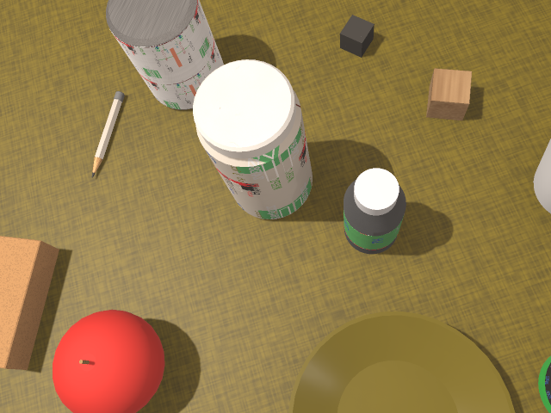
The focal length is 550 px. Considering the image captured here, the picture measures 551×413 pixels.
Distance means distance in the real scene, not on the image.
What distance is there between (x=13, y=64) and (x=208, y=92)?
0.314 metres

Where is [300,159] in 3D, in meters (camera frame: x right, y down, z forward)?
(0.018, -0.034, 0.395)

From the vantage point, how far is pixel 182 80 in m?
0.470

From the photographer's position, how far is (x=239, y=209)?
1.582ft

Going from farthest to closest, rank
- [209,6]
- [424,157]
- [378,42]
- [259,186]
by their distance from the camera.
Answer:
[209,6]
[378,42]
[424,157]
[259,186]

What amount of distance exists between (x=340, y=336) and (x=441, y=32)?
11.72 inches

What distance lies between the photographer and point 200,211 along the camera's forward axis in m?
0.487

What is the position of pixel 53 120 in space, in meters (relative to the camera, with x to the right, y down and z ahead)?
(-0.216, -0.084, 0.536)

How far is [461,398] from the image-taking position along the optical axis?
1.334 feet

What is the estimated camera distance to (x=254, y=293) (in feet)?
1.500

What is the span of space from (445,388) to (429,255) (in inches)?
4.08

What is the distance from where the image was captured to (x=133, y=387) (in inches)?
15.19

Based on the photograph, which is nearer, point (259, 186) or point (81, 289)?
point (259, 186)

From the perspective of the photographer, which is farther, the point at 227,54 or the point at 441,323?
the point at 227,54

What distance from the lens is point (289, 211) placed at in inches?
18.15

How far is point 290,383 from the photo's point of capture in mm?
431

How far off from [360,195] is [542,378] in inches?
7.65
